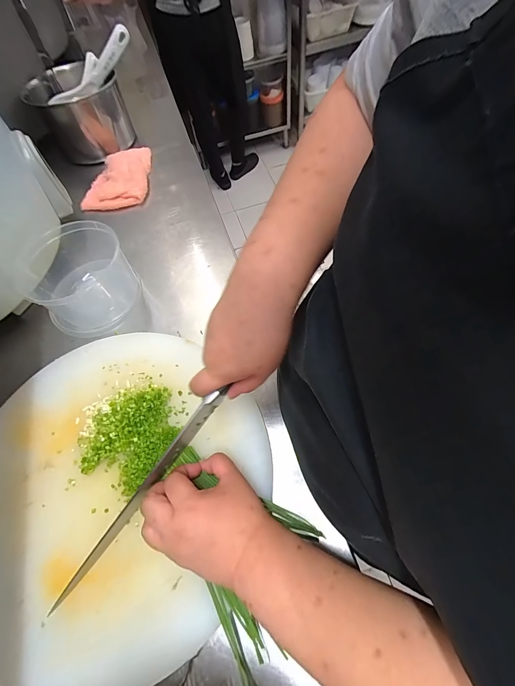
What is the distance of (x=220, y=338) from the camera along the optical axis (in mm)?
265

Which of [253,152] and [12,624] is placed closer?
[12,624]

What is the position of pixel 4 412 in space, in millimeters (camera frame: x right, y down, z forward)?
(-333, 92, 405)

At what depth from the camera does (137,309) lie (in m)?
0.502

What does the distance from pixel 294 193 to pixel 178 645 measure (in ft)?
1.380

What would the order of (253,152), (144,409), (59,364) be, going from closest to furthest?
1. (144,409)
2. (59,364)
3. (253,152)

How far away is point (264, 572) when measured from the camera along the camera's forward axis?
249 mm

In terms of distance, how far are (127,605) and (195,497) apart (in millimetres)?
135

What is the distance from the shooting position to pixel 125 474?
351 millimetres

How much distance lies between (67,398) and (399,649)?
420mm

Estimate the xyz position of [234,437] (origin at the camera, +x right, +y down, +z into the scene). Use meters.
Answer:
(-0.027, 0.112, 0.366)

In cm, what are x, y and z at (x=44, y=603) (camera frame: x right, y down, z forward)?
(-21.1, 25.8, 30.6)

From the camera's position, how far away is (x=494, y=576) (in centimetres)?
12.3

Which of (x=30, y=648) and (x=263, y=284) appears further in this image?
(x=30, y=648)

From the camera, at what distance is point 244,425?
14.73 inches

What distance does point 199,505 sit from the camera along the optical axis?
0.275 m

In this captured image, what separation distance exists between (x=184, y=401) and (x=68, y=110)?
0.622 meters

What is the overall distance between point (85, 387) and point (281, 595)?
330mm

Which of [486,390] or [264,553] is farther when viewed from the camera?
[264,553]

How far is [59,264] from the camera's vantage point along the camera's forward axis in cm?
51.5

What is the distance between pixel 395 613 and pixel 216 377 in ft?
0.725

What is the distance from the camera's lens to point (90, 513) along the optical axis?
338mm

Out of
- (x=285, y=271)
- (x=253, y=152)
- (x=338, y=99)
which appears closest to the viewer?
(x=285, y=271)
